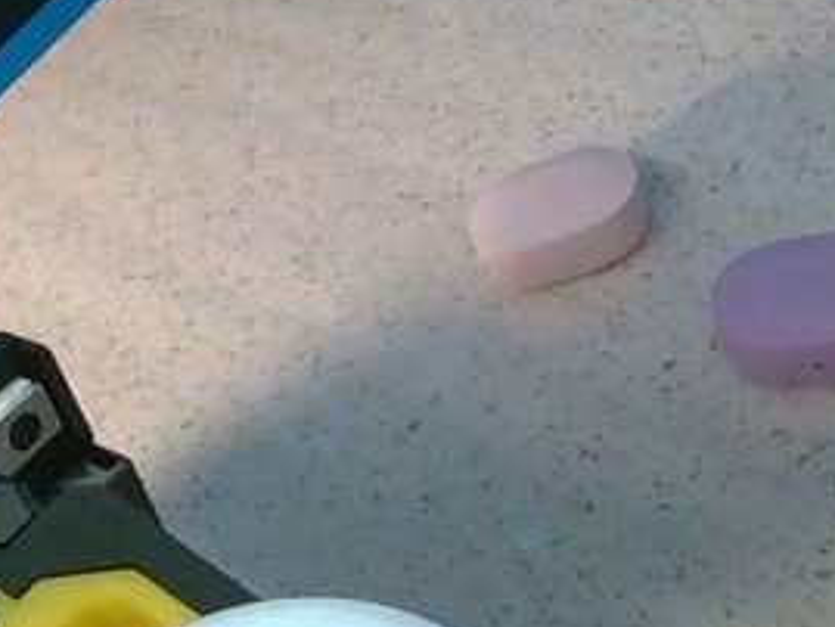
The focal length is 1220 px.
Prompt: If the gripper fingers can only open to 110 mm, is the pink case seen at column 557, row 215 too wide to fit between them? Answer in JSON.
Response: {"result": false}

Prompt: With the wrist camera held in place, toward which side should the pink case seen at column 557, row 215 be moved to centre it horizontally in the image? Answer in JSON.
Response: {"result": "left"}

Prompt: Pick the purple case seen at column 824, row 302 as your reference: is the pink case seen at column 557, row 215 to the left or to the right in the frame? Answer in JSON.
Response: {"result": "left"}

